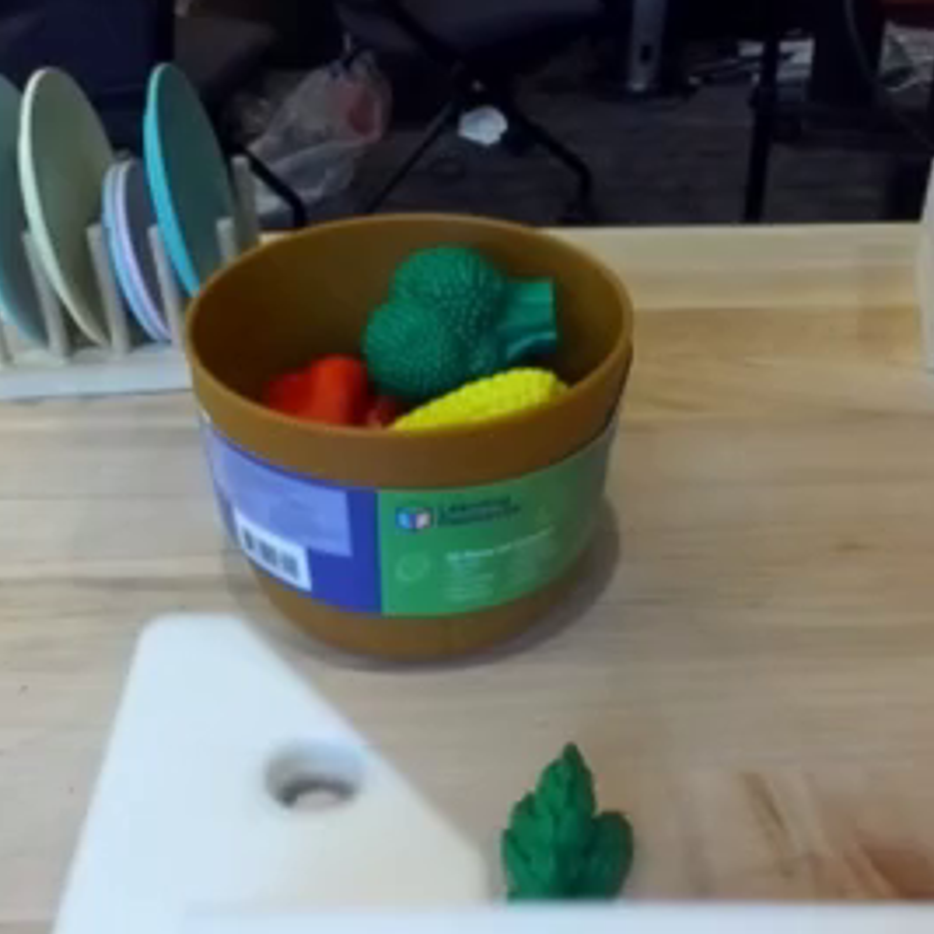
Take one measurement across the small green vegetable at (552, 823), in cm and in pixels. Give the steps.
True size ≈ 3.3 cm
Edge pixels: (508, 825), (626, 820)
Size in the image = √((626 − 508)² + (825 − 820)²) = 118 px
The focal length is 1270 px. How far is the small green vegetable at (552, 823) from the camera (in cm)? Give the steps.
Depth = focal length × true size / size in the image = 1270 × 3.3 / 118 = 35.5 cm
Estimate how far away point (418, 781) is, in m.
0.376
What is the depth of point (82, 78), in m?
1.954
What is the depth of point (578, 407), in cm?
36.5
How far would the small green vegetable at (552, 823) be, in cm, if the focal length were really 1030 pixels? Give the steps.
Depth = focal length × true size / size in the image = 1030 × 3.3 / 118 = 28.8 cm
